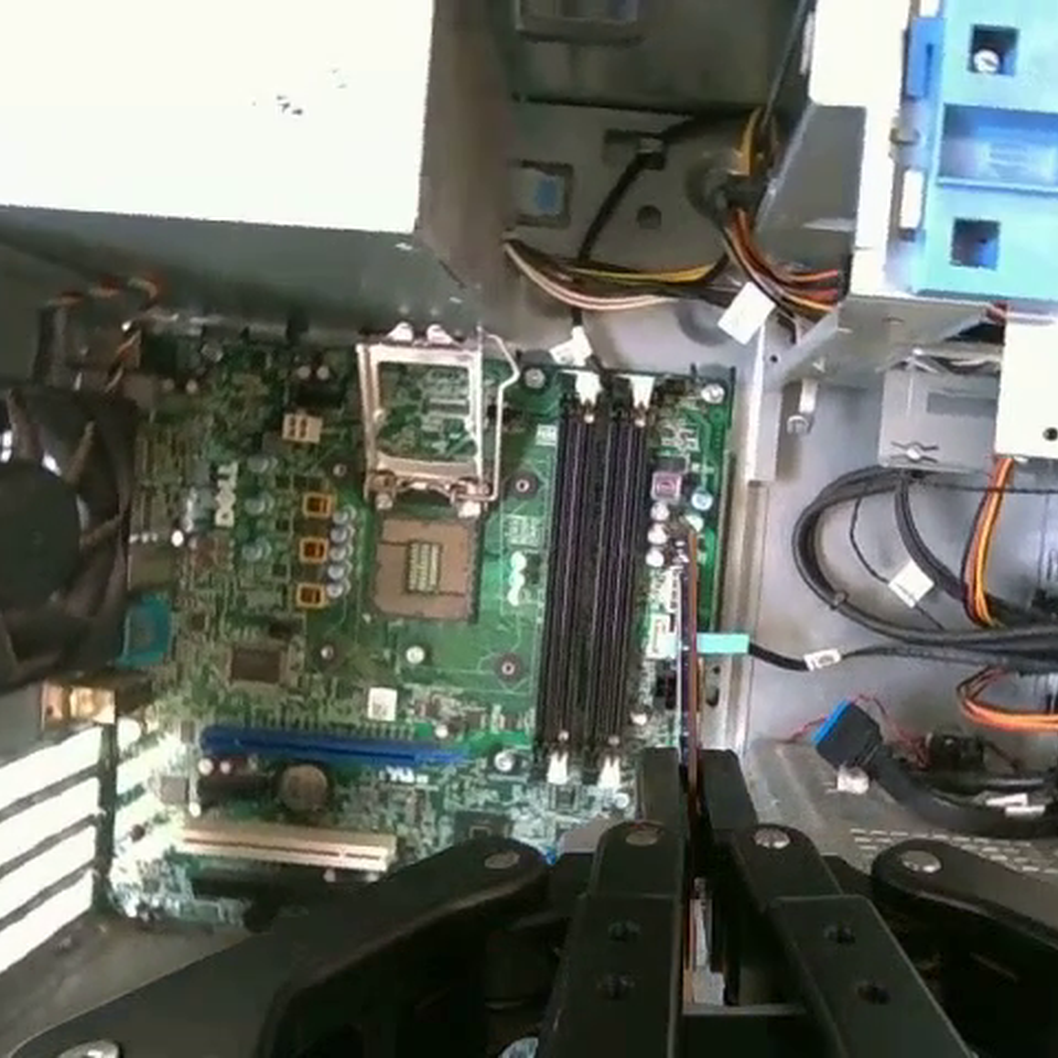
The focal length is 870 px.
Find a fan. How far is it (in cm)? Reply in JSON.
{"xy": [25, 463], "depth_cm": 25.4}
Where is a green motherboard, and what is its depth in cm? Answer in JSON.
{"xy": [340, 638], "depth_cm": 36.0}
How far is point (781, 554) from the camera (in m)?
0.371
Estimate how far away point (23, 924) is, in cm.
31.9
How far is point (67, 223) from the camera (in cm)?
22.5
